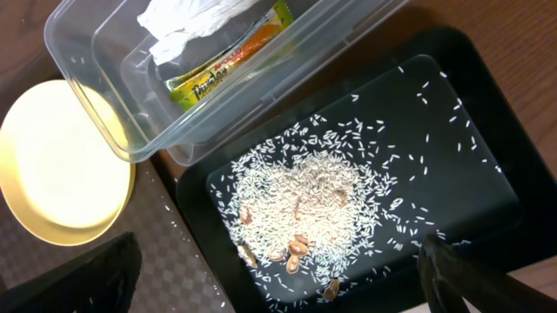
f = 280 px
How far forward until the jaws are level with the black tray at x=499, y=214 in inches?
About 4.8 inches

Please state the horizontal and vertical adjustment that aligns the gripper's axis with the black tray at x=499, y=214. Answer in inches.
Right 7.3 inches / down 2.8 inches

